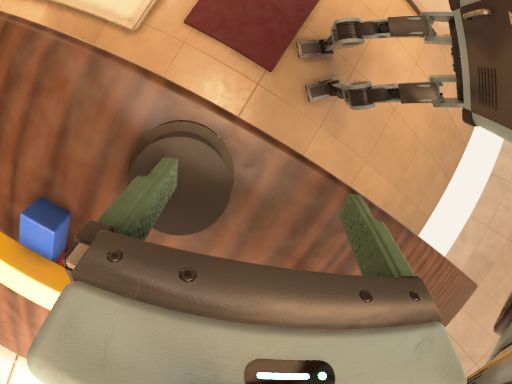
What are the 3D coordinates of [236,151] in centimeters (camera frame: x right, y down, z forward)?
(-2.1, -4.4, 25.8)

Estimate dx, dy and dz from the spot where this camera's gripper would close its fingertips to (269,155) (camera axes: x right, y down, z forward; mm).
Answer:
(10, -39, 116)

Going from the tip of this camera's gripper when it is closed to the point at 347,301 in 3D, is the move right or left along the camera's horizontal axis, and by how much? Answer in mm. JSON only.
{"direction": "right", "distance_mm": 20}

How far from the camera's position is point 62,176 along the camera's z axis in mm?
215

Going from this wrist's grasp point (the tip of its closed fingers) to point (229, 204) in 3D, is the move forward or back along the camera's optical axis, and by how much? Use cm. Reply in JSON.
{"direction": "forward", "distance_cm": 12.6}

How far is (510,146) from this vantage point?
173.6 centimetres

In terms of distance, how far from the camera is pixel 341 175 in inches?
53.93

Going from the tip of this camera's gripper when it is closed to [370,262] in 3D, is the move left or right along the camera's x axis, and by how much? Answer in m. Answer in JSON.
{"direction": "right", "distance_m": 0.053}

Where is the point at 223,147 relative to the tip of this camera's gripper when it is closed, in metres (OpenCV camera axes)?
(-0.037, -0.042, 0.082)

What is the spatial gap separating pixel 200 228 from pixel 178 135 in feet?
0.285

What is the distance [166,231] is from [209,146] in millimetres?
88

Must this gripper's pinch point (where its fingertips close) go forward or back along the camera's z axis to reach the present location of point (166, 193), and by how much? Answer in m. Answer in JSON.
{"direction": "back", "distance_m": 0.024}

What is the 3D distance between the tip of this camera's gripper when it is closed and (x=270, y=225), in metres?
0.158

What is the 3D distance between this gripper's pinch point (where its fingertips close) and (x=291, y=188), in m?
0.144

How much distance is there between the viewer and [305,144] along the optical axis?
4.071ft

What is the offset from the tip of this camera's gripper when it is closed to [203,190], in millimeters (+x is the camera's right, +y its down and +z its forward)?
(-50, 0, 55)

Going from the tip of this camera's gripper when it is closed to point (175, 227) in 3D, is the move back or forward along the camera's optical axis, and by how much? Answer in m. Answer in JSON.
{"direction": "forward", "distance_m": 0.061}

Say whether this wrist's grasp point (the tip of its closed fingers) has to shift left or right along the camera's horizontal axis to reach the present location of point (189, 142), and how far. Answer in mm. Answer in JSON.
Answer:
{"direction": "left", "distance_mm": 59}

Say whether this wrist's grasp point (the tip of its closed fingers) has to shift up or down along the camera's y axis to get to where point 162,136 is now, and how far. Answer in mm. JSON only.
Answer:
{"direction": "up", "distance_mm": 47}

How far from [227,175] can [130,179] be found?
0.278 ft
